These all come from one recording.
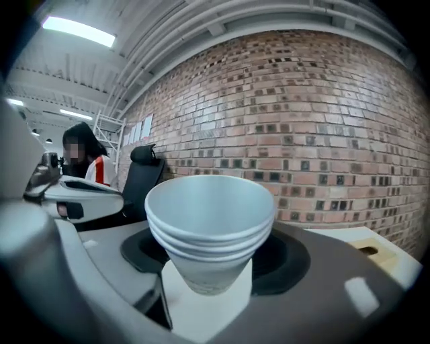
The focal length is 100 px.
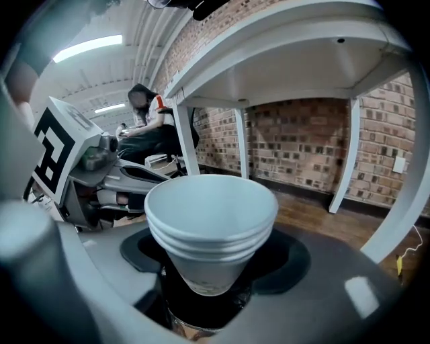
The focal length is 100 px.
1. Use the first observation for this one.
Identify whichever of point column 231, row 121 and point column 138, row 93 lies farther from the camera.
That would be point column 138, row 93.
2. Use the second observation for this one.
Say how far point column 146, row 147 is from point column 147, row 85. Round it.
Close to 348 cm.
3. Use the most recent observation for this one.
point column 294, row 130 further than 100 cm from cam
no
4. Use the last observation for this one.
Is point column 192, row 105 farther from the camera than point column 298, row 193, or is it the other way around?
Point column 298, row 193 is deeper.
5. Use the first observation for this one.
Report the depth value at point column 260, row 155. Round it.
Roughly 45 cm.
